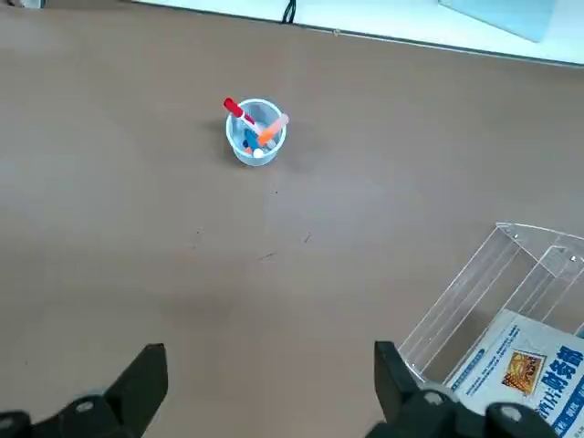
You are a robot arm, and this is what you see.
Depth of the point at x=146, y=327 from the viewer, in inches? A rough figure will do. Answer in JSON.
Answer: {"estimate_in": 24}
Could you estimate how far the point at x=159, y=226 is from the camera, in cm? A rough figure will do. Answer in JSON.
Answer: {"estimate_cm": 62}
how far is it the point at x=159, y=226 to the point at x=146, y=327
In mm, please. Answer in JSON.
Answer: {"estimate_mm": 176}
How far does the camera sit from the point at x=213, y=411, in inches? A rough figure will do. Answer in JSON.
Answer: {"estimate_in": 24}
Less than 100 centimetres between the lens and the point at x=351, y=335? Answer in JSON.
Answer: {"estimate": true}
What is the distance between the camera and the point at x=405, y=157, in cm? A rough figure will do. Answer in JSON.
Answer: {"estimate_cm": 65}
